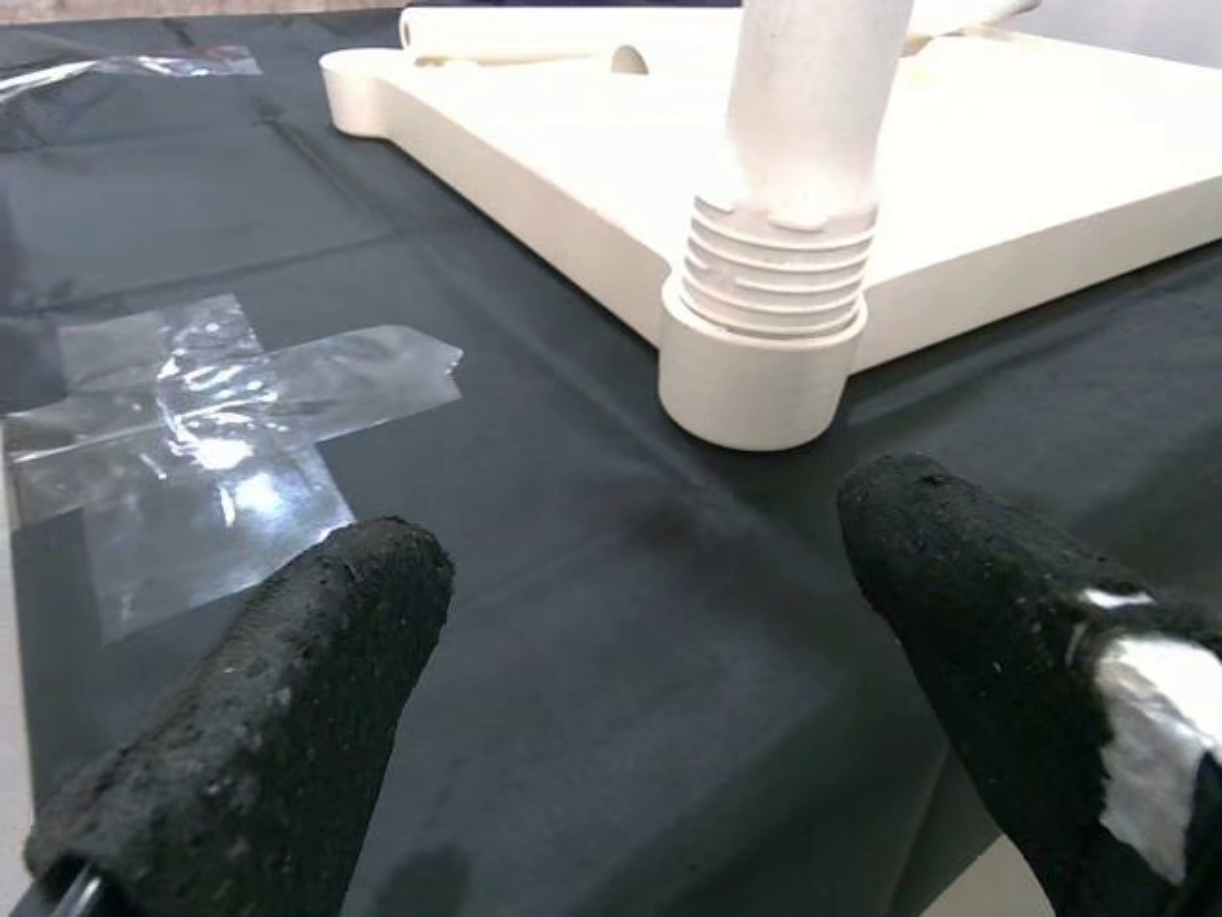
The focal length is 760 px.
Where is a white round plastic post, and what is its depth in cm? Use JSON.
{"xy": [766, 310], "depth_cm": 19.8}
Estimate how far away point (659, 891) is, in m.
0.144
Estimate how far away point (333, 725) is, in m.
0.068
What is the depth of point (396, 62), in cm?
42.2
